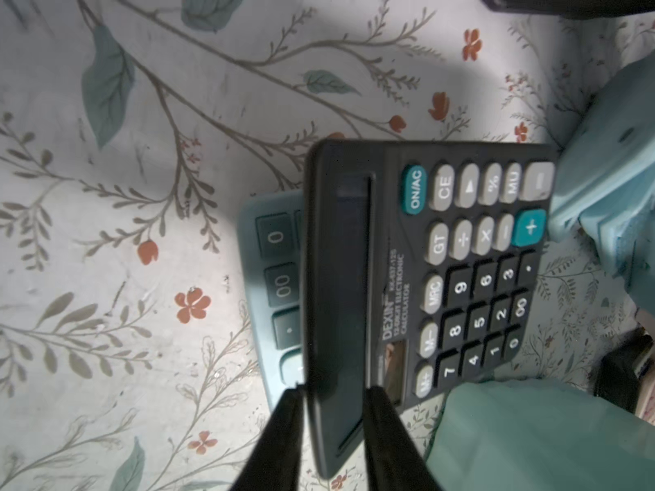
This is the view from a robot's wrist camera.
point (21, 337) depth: 11.3 centimetres
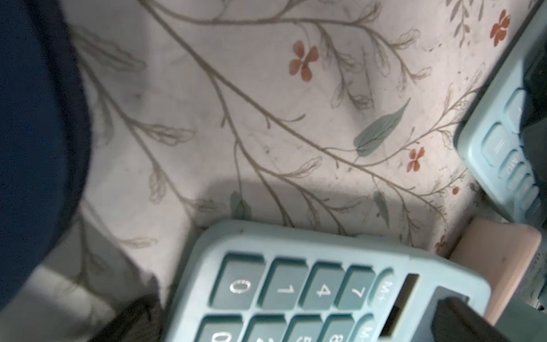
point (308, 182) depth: 11.6 centimetres
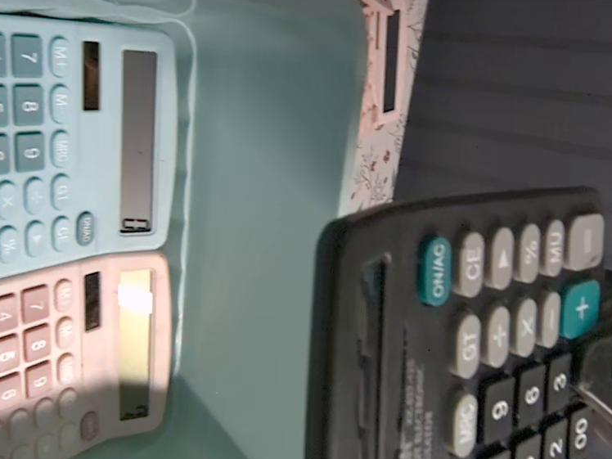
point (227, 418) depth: 35.3 centimetres
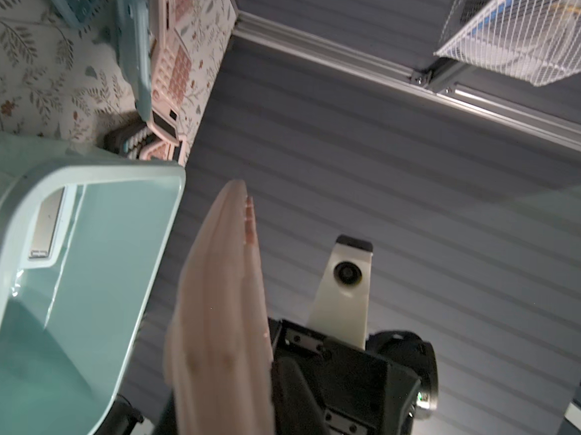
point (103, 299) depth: 35.1 centimetres
